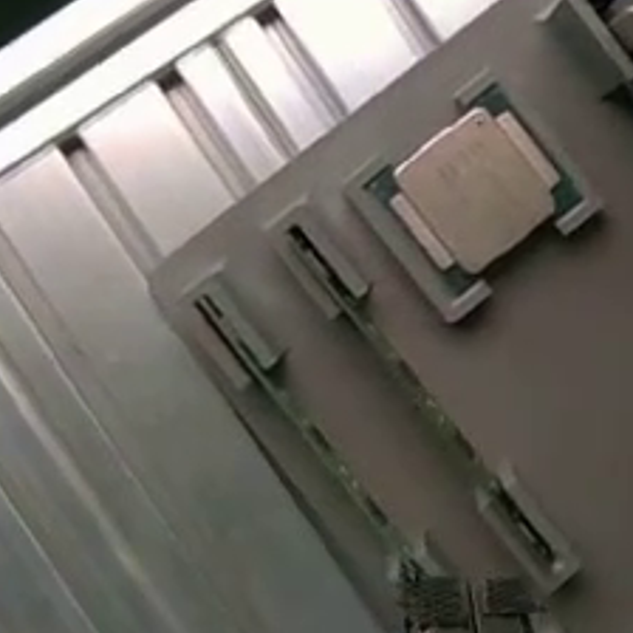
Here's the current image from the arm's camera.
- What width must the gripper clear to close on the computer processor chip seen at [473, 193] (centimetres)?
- ~4.9 cm.
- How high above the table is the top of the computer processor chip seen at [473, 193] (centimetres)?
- ~2.5 cm.
